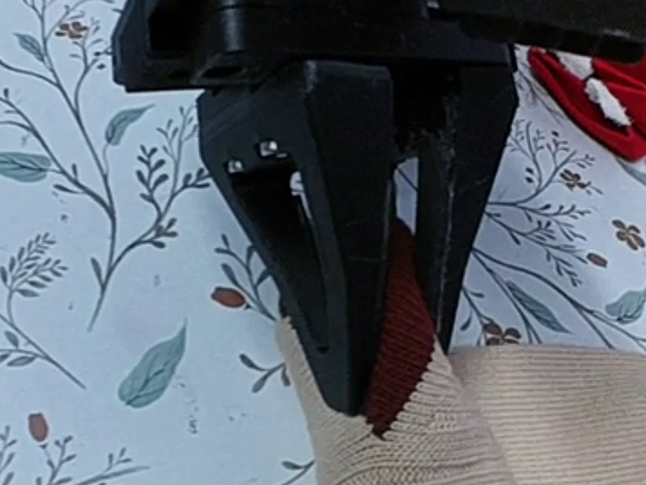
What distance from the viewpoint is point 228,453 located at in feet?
0.52

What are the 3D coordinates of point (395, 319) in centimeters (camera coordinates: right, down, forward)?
(1.6, 1.7, 13.4)

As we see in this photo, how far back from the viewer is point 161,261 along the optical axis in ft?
0.63

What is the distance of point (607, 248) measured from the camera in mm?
239

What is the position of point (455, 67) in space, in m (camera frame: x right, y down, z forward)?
(0.029, -0.038, 0.129)

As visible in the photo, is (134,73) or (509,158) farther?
(509,158)

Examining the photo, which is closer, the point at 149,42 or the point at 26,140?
the point at 149,42

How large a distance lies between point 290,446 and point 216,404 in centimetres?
2.4

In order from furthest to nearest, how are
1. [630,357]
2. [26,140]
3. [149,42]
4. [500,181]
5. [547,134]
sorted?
[547,134], [500,181], [26,140], [630,357], [149,42]

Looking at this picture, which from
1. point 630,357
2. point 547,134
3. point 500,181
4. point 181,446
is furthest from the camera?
point 547,134

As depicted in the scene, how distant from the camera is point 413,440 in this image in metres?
0.12

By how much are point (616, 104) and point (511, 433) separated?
0.605 ft

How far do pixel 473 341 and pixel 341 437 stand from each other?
7.8 centimetres

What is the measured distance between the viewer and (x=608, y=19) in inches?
2.45

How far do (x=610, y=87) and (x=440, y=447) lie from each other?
0.23 m

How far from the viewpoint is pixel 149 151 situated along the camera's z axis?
0.732 feet

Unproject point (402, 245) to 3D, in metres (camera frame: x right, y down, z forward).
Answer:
(0.018, 0.001, 0.138)

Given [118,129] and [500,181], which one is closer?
[118,129]

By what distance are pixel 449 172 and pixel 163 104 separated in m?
0.15

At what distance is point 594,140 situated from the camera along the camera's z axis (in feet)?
0.95

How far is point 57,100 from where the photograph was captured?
9.16 inches

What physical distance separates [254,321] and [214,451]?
0.144ft

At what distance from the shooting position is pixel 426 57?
0.12 metres
